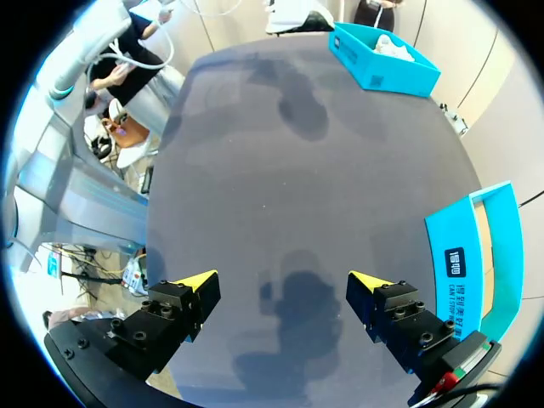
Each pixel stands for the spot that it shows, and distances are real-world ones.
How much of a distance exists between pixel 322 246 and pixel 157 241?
0.37m

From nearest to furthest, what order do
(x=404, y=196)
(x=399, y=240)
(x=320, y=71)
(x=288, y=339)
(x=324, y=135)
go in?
(x=288, y=339) < (x=399, y=240) < (x=404, y=196) < (x=324, y=135) < (x=320, y=71)

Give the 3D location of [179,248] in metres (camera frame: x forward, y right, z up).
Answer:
(0.332, -0.222, -0.085)

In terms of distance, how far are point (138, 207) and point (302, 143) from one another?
71.0 centimetres

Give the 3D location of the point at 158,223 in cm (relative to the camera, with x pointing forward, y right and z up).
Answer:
(35.5, -30.1, -3.4)

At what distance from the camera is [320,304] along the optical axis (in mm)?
278

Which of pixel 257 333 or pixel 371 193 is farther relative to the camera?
pixel 371 193

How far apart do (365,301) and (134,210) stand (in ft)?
2.71

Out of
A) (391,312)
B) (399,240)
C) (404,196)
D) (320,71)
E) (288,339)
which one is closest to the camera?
(391,312)

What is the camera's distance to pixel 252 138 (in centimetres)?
39.1

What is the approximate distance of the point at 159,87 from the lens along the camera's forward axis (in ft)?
2.53

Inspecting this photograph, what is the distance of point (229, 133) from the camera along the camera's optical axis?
0.41 meters

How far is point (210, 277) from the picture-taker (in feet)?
0.30

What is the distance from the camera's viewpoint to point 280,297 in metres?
0.29

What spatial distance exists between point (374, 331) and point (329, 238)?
24.7cm

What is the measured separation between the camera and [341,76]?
0.45 m

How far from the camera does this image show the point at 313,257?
0.30 meters

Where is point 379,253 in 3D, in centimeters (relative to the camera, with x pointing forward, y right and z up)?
(29.1, 17.8, -8.3)

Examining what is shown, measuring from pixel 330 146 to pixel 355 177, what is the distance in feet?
0.29

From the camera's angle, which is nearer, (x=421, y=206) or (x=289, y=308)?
(x=289, y=308)

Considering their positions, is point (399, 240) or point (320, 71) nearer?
point (399, 240)

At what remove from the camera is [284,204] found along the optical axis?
337 mm

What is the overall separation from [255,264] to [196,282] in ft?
0.77
